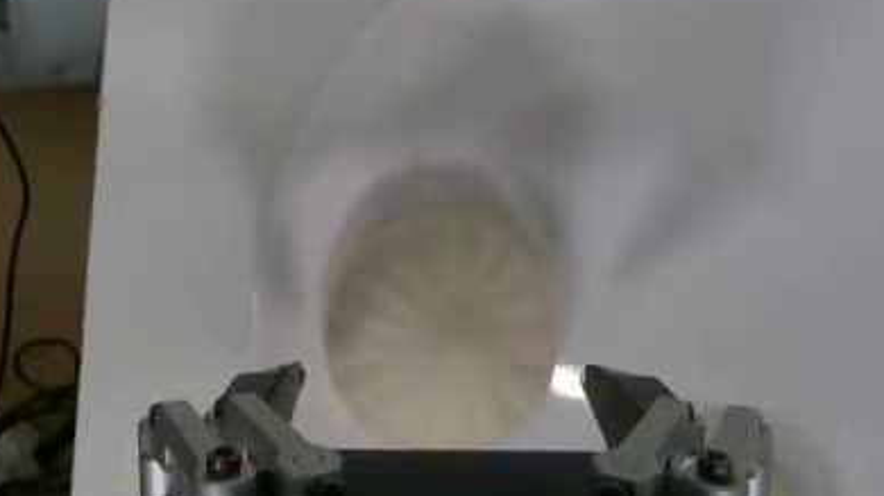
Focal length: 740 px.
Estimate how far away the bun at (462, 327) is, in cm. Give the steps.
True size ≈ 7.2 cm
Endpoints: (327, 327), (556, 327)
Size in pixels = 556 − 327 = 229 px
Distance from the camera = focal length × true size ÷ size in pixels = 740 × 7.2 ÷ 229 = 23.3 cm
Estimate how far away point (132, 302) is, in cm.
27.8
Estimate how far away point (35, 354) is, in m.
1.021
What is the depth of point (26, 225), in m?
1.019
